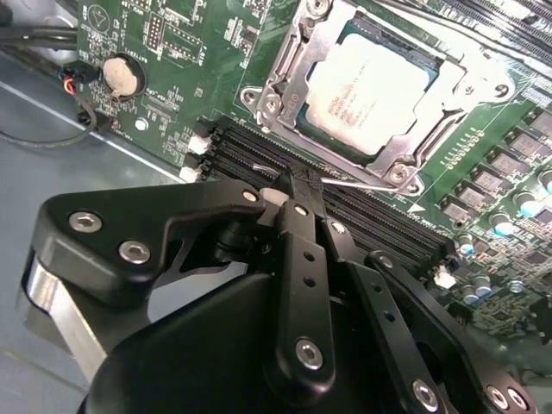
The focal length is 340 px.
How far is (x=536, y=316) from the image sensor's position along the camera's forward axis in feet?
0.620

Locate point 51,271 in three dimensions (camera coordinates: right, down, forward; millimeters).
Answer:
(-44, 13, 67)

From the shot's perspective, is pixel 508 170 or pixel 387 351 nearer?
pixel 387 351

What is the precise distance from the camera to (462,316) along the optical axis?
210mm

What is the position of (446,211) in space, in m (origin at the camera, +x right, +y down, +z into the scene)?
(0.085, 0.003, 0.168)

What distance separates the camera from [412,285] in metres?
0.110

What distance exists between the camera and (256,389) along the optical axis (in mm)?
59

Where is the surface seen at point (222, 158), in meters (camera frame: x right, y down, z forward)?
(-0.028, -0.026, 0.189)

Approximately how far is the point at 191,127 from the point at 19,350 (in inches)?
4.94

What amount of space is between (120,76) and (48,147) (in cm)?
5.5

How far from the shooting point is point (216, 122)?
17.2 centimetres

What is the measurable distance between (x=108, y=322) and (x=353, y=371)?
0.051m

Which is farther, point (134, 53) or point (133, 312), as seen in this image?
point (134, 53)

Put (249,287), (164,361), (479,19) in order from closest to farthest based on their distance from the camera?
(164,361)
(249,287)
(479,19)

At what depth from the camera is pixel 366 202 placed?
0.183m

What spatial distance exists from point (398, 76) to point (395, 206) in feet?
0.228

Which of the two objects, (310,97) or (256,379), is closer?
(256,379)

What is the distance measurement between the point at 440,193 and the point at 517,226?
0.041m

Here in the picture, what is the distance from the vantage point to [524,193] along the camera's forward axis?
15.7 centimetres

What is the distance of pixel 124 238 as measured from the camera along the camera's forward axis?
0.071m

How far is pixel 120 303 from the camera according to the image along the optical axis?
2.65 inches

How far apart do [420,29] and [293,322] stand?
4.87 inches

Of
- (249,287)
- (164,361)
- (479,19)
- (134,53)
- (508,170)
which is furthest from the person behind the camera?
(134,53)
